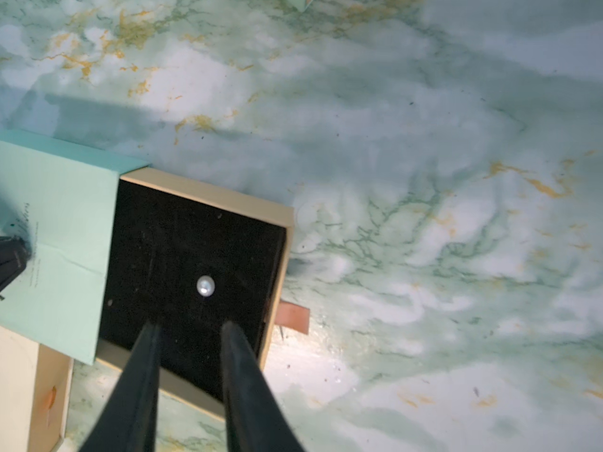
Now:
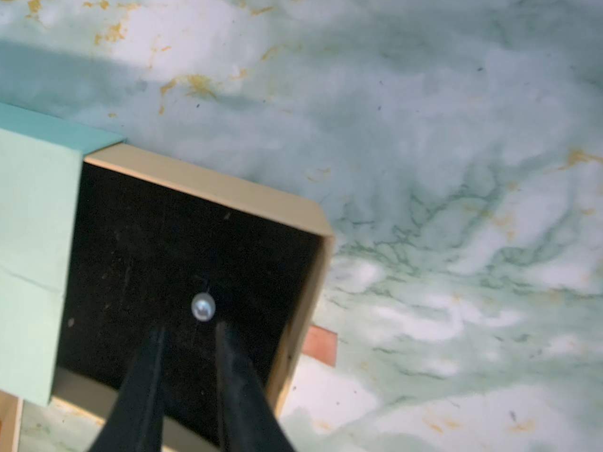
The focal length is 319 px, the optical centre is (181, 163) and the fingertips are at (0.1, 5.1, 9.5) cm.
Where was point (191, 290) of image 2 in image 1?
[197, 274]
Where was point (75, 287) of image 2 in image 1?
[113, 274]
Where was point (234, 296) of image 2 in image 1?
[228, 278]
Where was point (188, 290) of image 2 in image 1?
[195, 274]
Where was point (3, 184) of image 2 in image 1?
[65, 197]
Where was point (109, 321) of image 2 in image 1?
[138, 301]
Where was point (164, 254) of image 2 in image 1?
[177, 248]
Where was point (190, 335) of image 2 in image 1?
[198, 310]
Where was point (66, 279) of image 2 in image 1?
[107, 266]
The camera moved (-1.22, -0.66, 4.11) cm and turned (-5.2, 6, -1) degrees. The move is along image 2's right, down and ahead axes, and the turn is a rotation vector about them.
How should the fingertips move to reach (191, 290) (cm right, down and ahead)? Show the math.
Same point in image 1: (197, 274)
Lens distortion: small
Without the rotation = (197, 274) rotated by (5.2, -6, 1) degrees = (162, 242)
Shift in y = 242 - 290 = -48 px
Pixels from centre = 242 - 163 = 79 px
Depth = (focal length * move down - pixels from centre * move ahead) / shift = (319 * (-0.66) - 79 * 4.11) / (-48) = (-210.54 - 324.69) / (-48) = -535.23 / (-48) = 11.2 cm
Right of the camera: about 0.4 cm
Down from the camera: about 4.2 cm
Offset = (right, down, depth) - fingertips = (0.4, 4.2, 11.2) - (0.1, 5.1, 9.5) = (0.3, -0.9, 1.7) cm
Would closing now pinch that exact spot? no
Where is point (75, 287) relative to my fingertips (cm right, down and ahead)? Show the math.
Same point in image 1: (113, 274)
Lens distortion: small
Without the rotation = (113, 274) rotated by (5.2, -6, 1) degrees = (78, 244)
Shift in y = 244 - 287 = -43 px
Pixels from centre = 244 - 163 = 81 px
Depth = (focal length * move down - pixels from centre * move ahead) / shift = (319 * (-0.66) - 81 * 4.11) / (-43) = (-210.54 - 332.91) / (-43) = -543.45 / (-43) = 12.6 cm
Right of the camera: about -4.3 cm
Down from the camera: about 4.7 cm
Offset = (right, down, depth) - fingertips = (-4.3, 4.7, 12.6) - (0.1, 5.1, 9.5) = (-4.4, -0.4, 3.1) cm
Would closing now pinch that exact spot? no
